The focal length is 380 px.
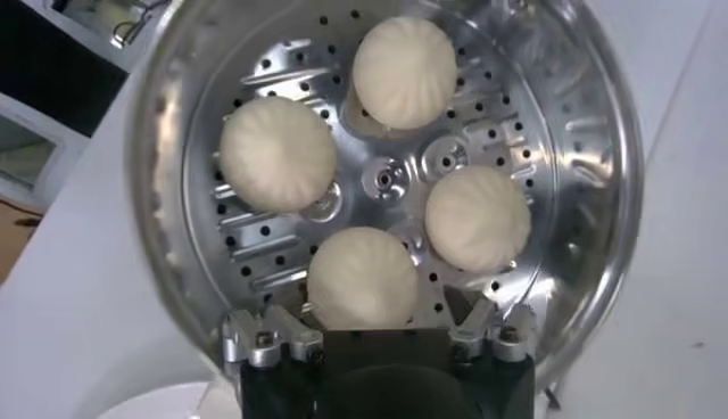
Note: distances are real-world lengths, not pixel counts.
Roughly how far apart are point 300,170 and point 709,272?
1.962 feet

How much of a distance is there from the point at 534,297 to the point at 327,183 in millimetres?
172

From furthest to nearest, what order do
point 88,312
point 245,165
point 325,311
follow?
point 88,312 → point 325,311 → point 245,165

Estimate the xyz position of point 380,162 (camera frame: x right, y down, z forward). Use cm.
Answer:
(0.9, -3.8, 27.8)

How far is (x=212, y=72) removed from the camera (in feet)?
0.795

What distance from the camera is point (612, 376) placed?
482 mm

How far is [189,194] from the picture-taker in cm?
24.1

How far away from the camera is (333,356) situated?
0.475ft

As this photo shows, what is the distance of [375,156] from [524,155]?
0.117 metres

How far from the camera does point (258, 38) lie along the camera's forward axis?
0.849 feet

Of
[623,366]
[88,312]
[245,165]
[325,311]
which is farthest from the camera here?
[623,366]

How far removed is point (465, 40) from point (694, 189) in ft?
1.477

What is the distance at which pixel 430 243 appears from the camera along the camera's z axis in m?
0.280

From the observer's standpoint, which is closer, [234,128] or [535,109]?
[234,128]

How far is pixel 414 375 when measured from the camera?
0.126 metres

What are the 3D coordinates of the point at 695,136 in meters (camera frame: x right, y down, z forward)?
(0.454, -0.108, 0.519)

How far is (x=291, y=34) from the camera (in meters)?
0.267

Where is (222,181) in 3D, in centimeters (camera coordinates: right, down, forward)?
(-10.0, -2.2, 25.7)

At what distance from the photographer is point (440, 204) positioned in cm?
25.8

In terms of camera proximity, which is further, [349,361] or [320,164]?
[320,164]

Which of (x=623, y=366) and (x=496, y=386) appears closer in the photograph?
(x=496, y=386)

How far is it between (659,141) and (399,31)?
46.2 cm

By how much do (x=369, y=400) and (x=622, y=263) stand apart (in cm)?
19.7
